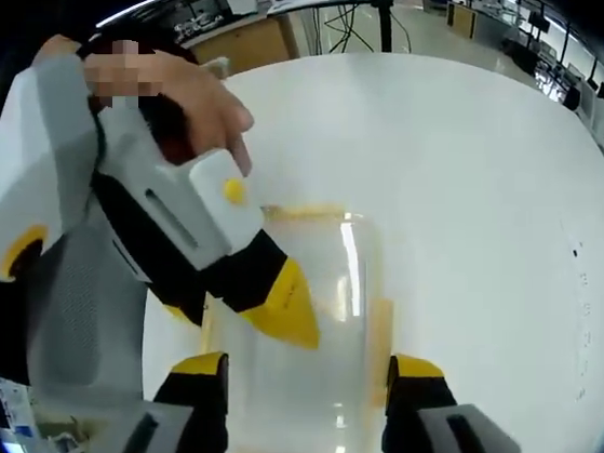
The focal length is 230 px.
Which is farther out, pixel (274, 320) or pixel (265, 156)? Use a full sentence. Between pixel (274, 320) and pixel (265, 156), the greater distance from the camera belongs to pixel (265, 156).
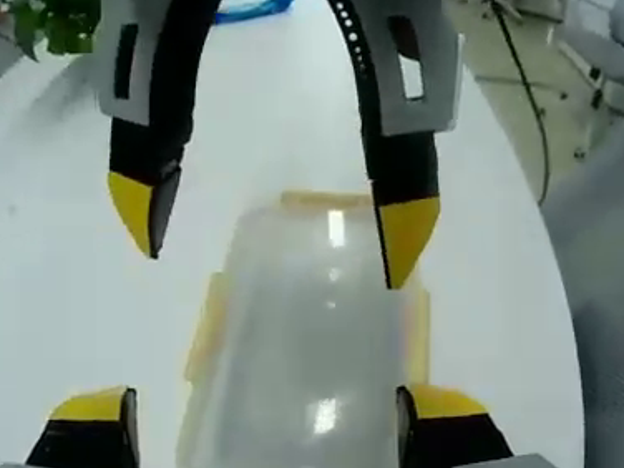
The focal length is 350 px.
Which is farther out, pixel (443, 419) or pixel (341, 233)? Use a full sentence. Between pixel (443, 419) and pixel (341, 233), the greater distance from the camera belongs to pixel (341, 233).
